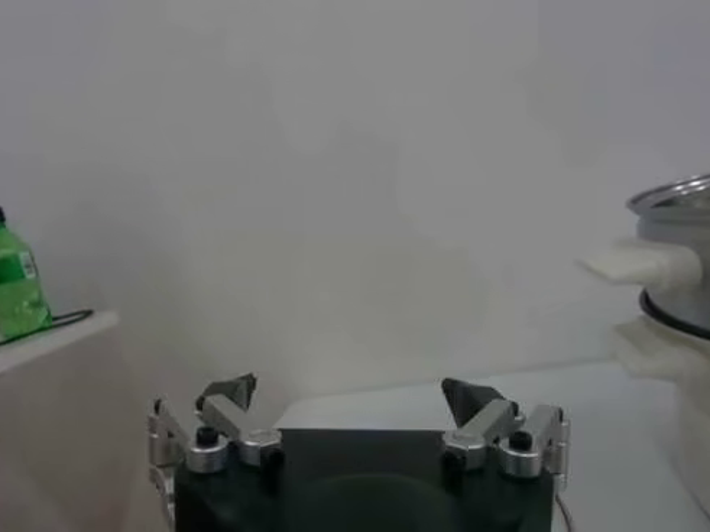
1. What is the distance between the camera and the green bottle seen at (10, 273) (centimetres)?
56.1 cm from the camera.
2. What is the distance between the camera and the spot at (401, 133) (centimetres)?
62.5 cm from the camera.
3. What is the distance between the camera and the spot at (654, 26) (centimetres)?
53.7 cm from the camera.
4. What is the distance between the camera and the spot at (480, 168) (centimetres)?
60.9 cm from the camera.
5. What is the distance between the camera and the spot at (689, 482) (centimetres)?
34.6 cm from the camera.
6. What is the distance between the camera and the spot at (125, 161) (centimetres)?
73.2 cm from the camera.
